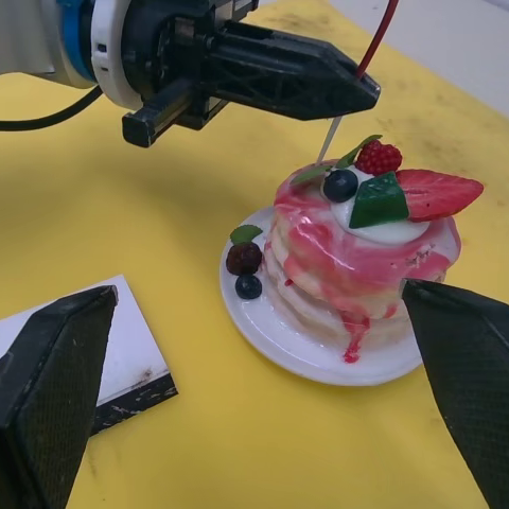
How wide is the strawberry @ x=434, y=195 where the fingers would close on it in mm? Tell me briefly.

Looks like 28 mm.

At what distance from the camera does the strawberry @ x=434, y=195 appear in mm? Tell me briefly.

Maybe 165 mm.

